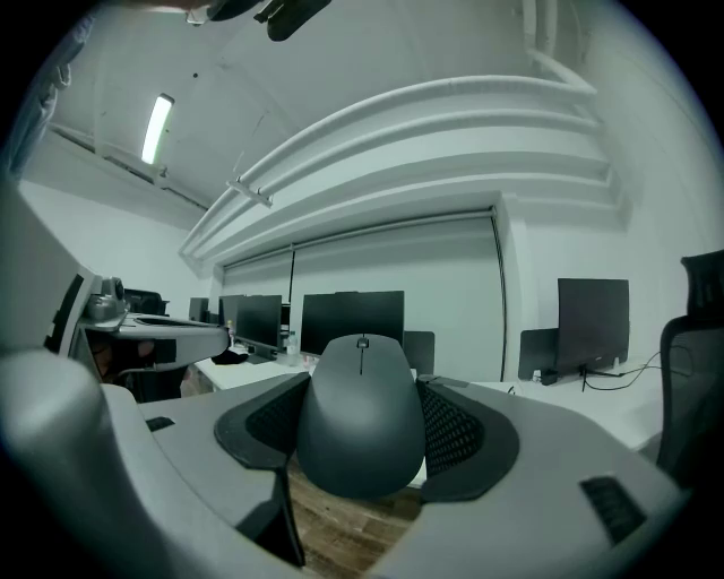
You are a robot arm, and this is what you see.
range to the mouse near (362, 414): 64 millimeters
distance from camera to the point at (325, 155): 830 millimeters
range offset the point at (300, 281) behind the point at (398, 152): 575 millimeters
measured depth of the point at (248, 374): 693 millimeters
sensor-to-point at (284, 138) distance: 1540 millimeters
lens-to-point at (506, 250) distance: 783 millimeters
